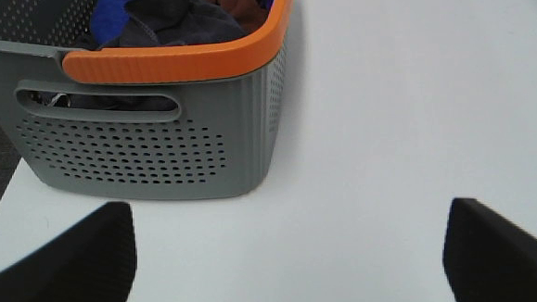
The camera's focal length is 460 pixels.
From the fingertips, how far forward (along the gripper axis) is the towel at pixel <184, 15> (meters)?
About 0.413 m.
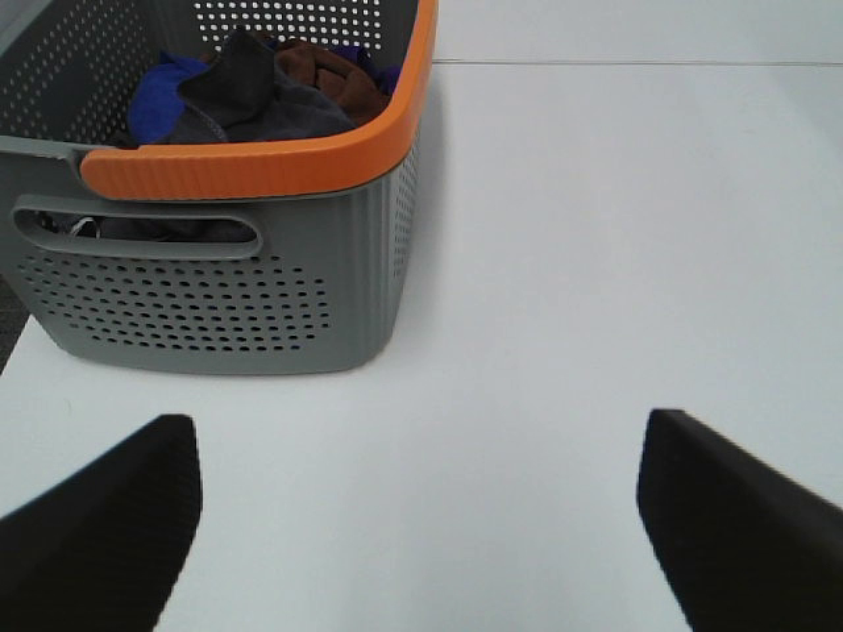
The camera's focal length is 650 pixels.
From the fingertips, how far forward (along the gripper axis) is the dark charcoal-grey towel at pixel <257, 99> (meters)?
About 0.388 m.
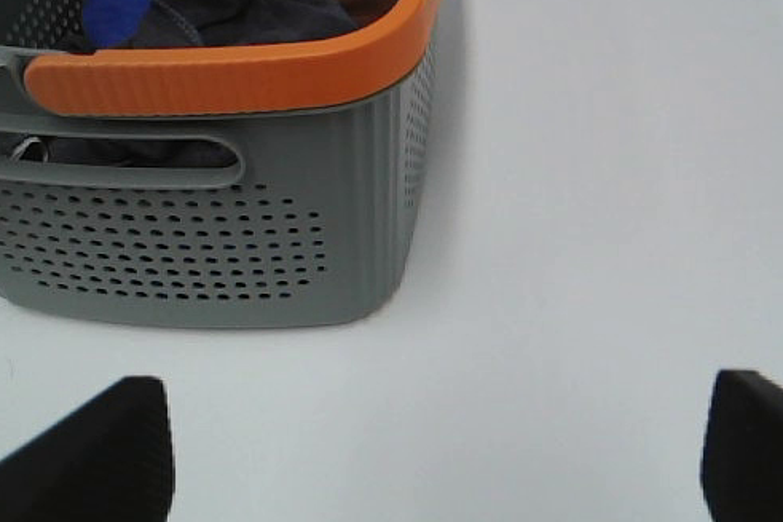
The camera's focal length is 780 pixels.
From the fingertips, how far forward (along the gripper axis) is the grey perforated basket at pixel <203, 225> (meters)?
About 0.232 m.
